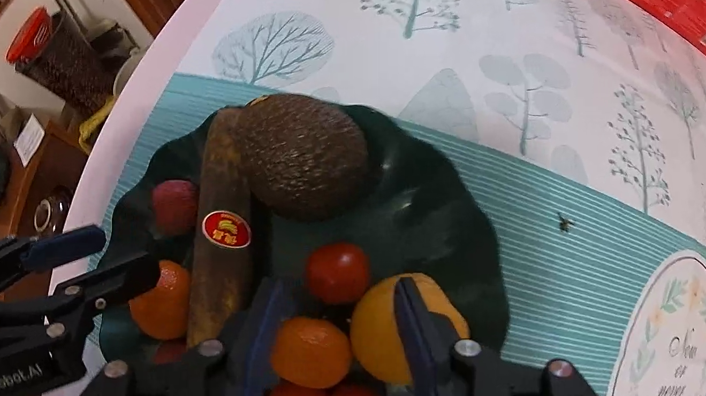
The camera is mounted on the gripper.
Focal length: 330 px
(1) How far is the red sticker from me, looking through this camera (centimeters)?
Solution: 15.7
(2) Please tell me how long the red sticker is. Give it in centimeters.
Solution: 2.6
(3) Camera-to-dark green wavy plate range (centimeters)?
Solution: 17.5
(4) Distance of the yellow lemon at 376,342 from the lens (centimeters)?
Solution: 12.7
